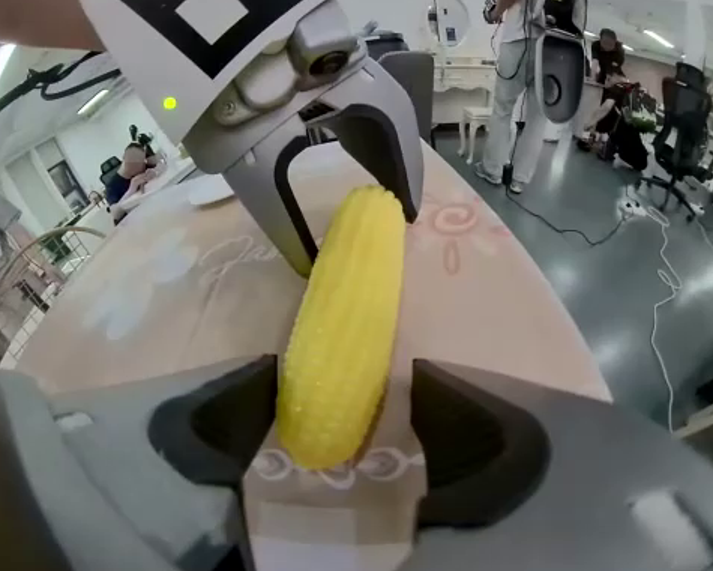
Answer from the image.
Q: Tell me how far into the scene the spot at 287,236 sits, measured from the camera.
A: 12.9 centimeters.
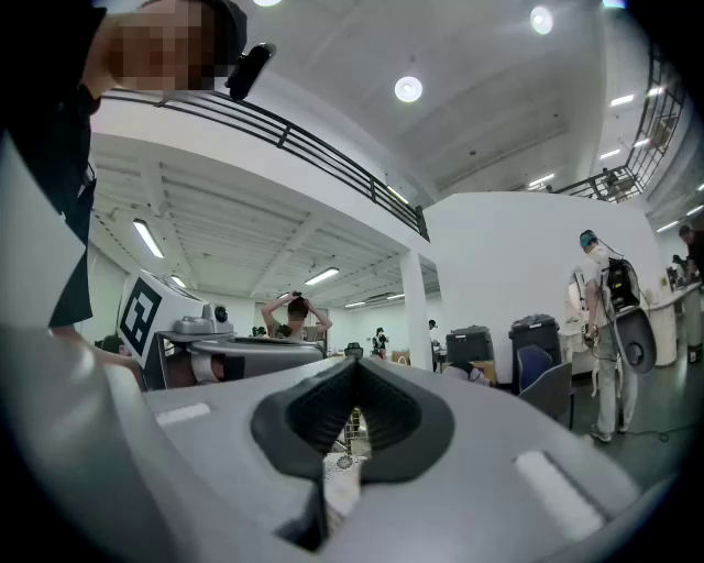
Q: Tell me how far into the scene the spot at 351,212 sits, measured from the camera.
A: 194.5 centimeters.
